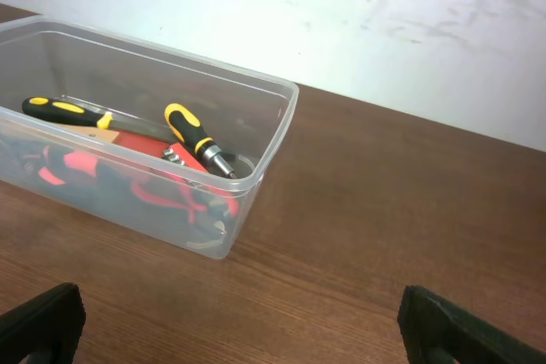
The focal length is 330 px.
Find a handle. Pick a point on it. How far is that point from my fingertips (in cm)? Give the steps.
Where the fingertips would meet: at (239, 301), depth ~ 9.5 cm
Handle: at (58, 111), depth ~ 37.1 cm
Forward = object depth - fingertip depth = 37.1 - 9.5 = 27.6 cm
Right of the fingertips ~ -20.8 cm
Down from the fingertips ~ -11.3 cm
Distance = sqrt(forward**2 + right**2 + down**2) = sqrt(27.6**2 + (-20.8)**2 + (-11.3)**2) = 36.4 cm
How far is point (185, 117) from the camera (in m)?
0.376
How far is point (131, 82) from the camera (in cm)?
40.0
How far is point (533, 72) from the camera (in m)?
0.489
